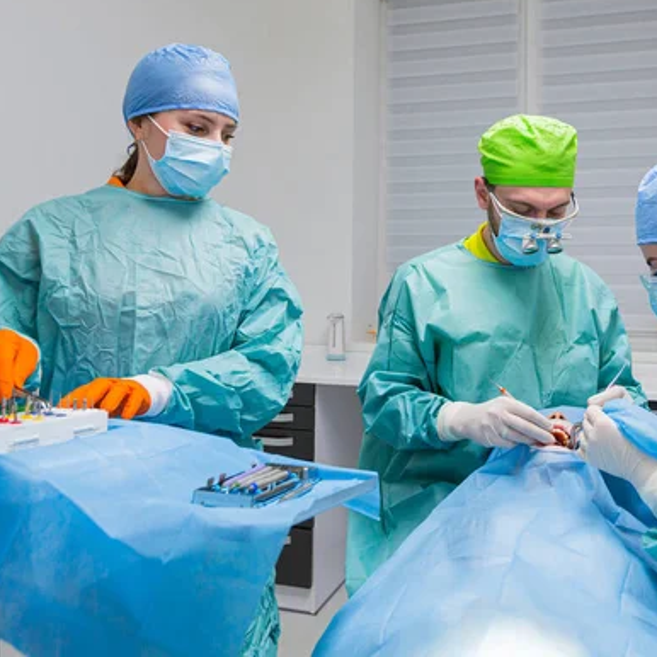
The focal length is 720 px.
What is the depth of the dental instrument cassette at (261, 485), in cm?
86.8
